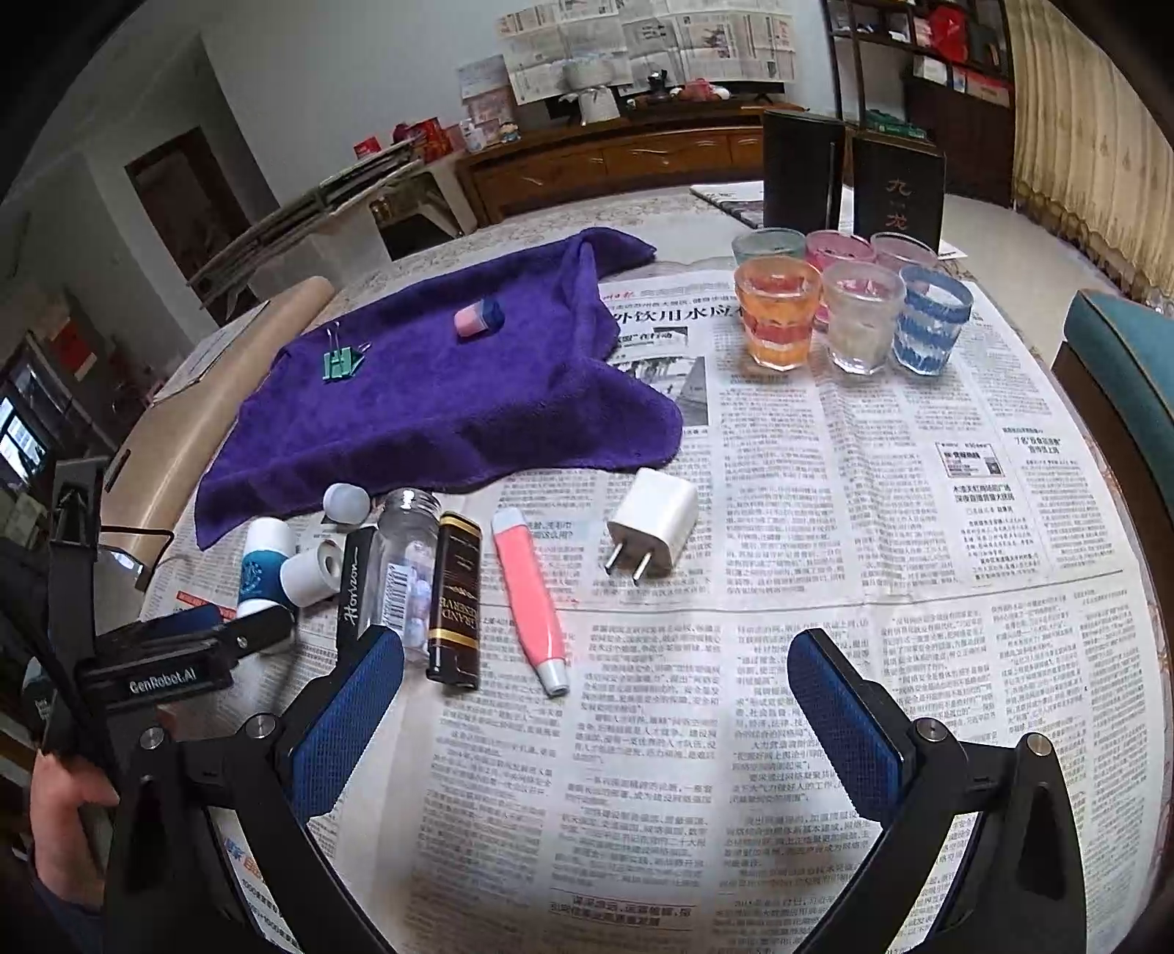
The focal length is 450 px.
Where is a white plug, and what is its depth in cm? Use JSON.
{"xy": [657, 521], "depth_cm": 16.3}
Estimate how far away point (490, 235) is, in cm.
49.6
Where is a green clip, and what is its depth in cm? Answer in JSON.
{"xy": [341, 363], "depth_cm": 33.9}
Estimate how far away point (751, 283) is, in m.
0.206
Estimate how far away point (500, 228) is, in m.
0.502
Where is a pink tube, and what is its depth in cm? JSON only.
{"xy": [528, 590], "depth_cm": 17.5}
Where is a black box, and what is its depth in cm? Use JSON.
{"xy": [456, 598], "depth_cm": 17.4}
